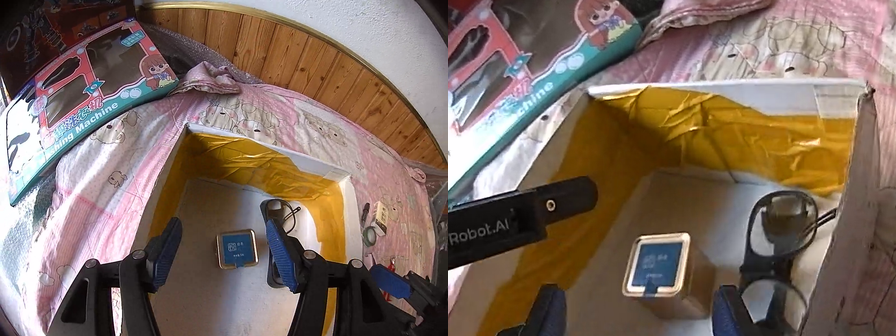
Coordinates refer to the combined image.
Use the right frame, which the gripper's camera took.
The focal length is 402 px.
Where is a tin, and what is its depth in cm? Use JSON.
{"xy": [663, 274], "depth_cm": 26.9}
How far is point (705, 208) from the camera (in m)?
0.343
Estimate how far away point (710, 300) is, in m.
0.291
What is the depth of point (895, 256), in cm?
23.4
